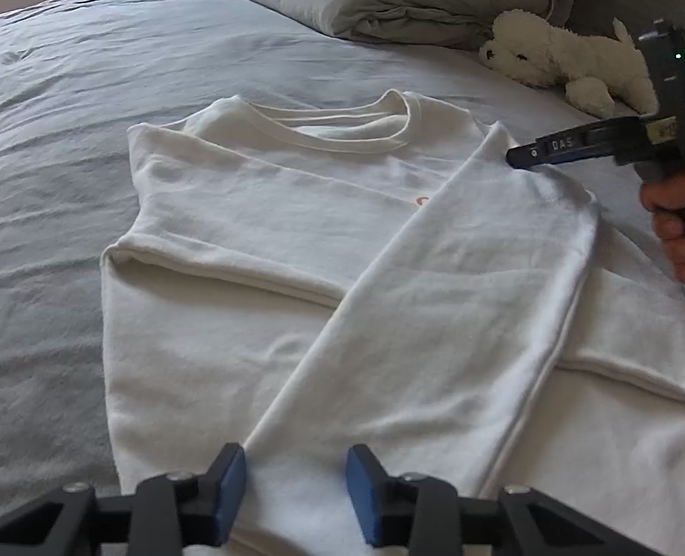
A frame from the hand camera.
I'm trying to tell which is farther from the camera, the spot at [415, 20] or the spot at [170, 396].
the spot at [415, 20]
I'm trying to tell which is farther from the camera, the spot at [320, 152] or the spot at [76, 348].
the spot at [320, 152]
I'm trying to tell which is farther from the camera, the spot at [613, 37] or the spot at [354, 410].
the spot at [613, 37]
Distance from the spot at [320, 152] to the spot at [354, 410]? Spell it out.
two hundred five millimetres
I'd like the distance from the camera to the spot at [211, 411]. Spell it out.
one hundred fifty-nine millimetres
